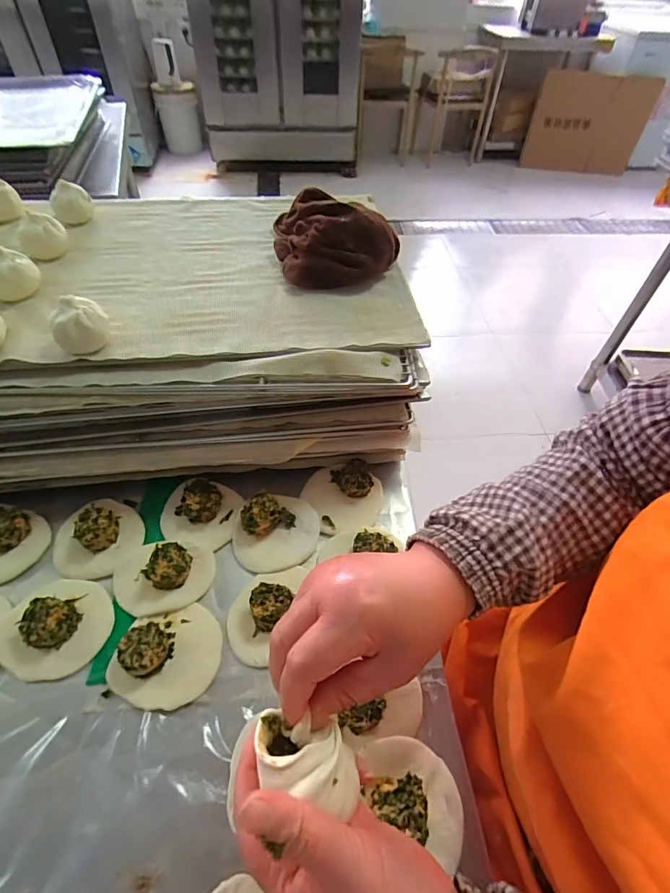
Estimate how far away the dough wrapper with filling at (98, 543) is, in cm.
45.4
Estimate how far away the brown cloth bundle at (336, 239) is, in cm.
53.8
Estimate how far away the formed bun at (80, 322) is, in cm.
41.5
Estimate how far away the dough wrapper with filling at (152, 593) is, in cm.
42.6
